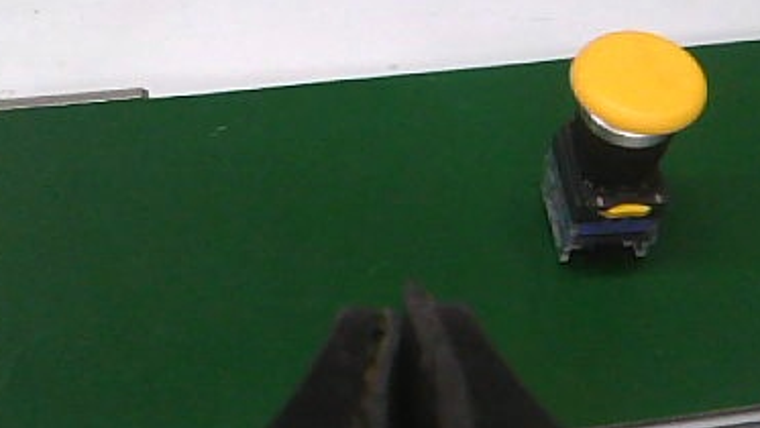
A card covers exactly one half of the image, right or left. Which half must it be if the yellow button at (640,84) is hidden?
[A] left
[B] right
[B]
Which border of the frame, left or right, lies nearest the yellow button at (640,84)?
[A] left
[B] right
[B]
